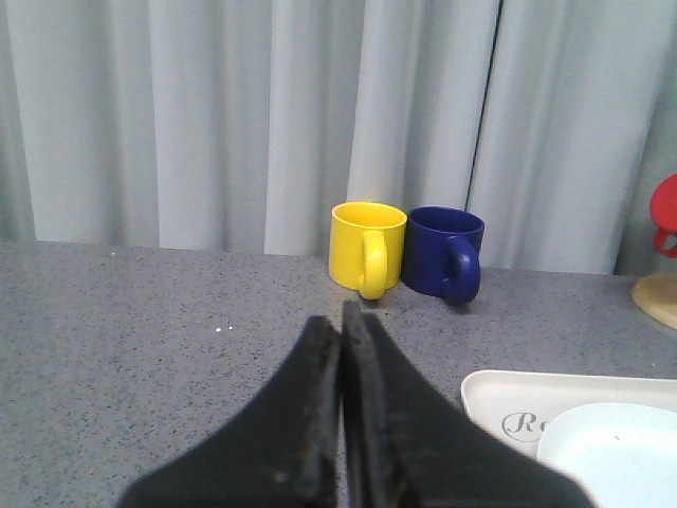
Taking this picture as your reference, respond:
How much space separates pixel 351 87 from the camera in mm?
628

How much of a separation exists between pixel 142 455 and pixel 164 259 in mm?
323

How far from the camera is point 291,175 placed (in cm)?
64.6

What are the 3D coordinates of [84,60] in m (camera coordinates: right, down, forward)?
(-0.298, -0.198, 0.611)

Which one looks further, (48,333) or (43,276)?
(43,276)

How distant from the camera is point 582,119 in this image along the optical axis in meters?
0.619

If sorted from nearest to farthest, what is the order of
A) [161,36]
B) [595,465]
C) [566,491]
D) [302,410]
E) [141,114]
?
1. [566,491]
2. [302,410]
3. [595,465]
4. [161,36]
5. [141,114]

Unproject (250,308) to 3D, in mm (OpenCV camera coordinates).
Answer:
(-94, 83, 549)

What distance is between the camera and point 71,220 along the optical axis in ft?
2.219

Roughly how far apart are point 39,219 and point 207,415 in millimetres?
422

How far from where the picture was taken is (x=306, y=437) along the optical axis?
0.069 m

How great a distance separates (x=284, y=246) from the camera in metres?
0.683

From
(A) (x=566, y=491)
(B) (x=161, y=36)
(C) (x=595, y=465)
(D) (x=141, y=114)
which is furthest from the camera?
(D) (x=141, y=114)

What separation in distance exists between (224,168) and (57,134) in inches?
7.88

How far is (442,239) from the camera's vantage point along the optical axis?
57.2cm

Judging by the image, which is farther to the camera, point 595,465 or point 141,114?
point 141,114

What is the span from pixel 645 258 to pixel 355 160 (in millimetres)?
412

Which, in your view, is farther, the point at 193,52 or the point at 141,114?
the point at 141,114

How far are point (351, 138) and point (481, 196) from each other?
0.177m

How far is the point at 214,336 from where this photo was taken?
49.9 centimetres

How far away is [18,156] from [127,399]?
1.414 ft

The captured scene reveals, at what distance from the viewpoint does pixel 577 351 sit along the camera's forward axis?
1.685ft

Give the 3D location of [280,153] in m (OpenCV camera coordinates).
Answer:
(-0.072, -0.093, 0.634)
